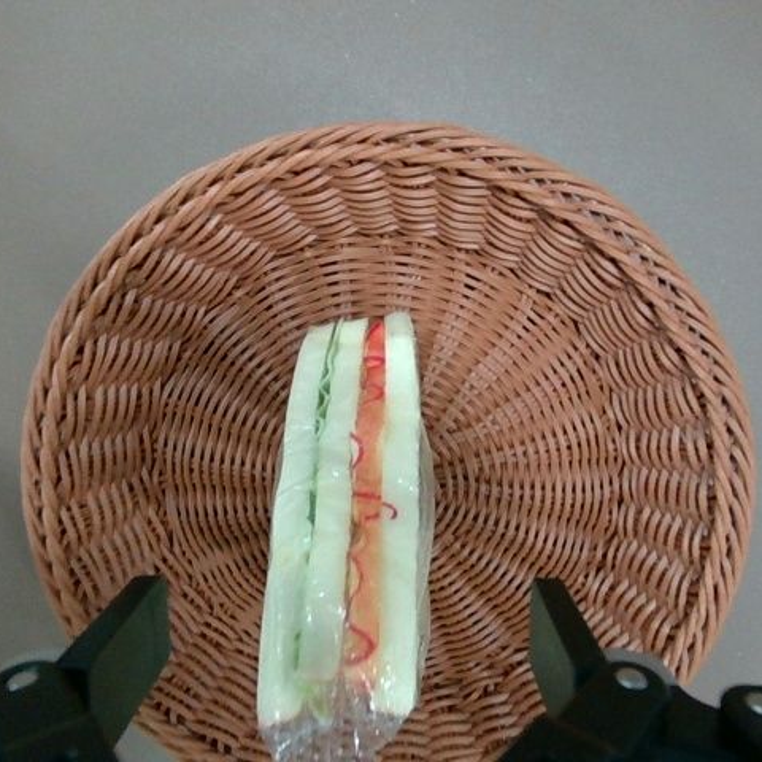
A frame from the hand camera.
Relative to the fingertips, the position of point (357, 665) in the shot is lower.
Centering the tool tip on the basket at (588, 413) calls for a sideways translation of 9.8cm to the right.
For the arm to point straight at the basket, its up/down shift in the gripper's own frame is 2.2cm up.
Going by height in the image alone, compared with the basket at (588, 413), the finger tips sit lower.
